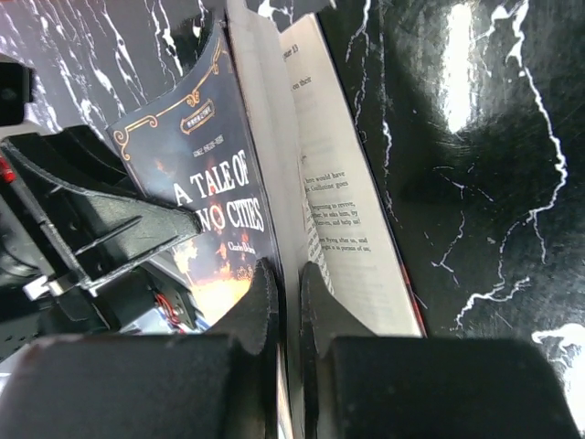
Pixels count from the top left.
Determine whether the spot at pixel (239, 323) is positioned at a distance of less than 11 cm from the camera. Format: JSON -> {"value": true}
Determine whether the spot at pixel (373, 91) is positioned at a distance of less than 26 cm from the camera. Format: JSON -> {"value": true}
Determine whether the spot at pixel (83, 248) is positioned at a distance of less than 10 cm from the camera. Format: JSON -> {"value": false}
Determine whether the spot at pixel (531, 58) is positioned at a distance of less than 5 cm from the camera. Format: JSON -> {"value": false}
